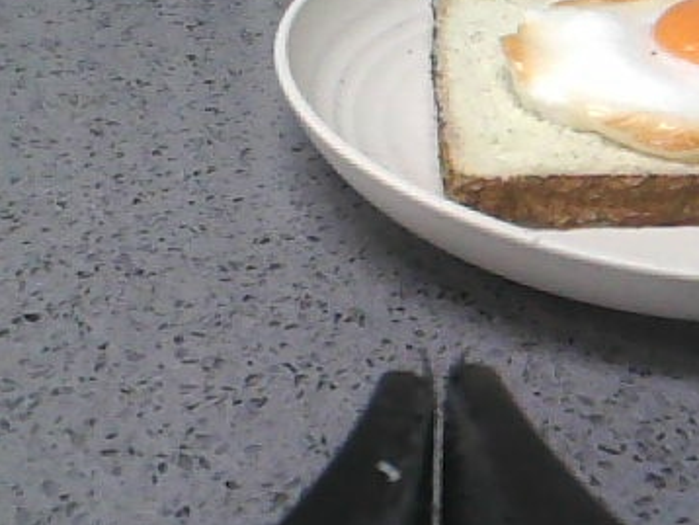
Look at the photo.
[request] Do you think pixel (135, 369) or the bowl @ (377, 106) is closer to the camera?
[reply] Pixel (135, 369).
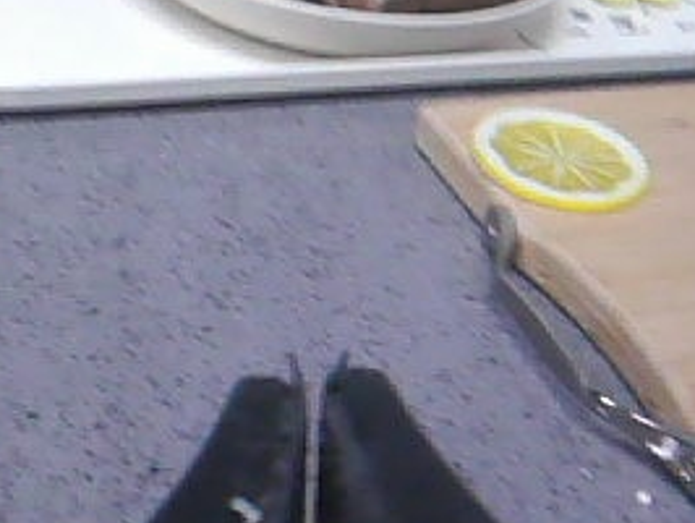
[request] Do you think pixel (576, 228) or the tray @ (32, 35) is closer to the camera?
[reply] Pixel (576, 228).
